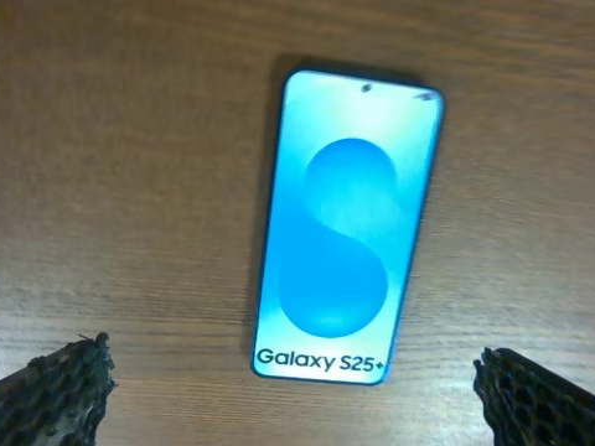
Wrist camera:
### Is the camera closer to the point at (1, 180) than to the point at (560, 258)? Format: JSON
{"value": true}

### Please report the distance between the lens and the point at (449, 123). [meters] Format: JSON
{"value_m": 0.20}

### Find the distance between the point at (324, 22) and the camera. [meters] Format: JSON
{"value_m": 0.18}

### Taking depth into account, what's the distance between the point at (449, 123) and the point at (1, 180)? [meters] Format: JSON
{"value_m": 0.22}

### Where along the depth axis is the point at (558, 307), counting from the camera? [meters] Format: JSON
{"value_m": 0.23}

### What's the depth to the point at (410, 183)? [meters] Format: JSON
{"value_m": 0.19}

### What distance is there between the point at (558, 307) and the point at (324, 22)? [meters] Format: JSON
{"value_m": 0.20}

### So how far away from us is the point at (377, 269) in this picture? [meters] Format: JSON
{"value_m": 0.20}

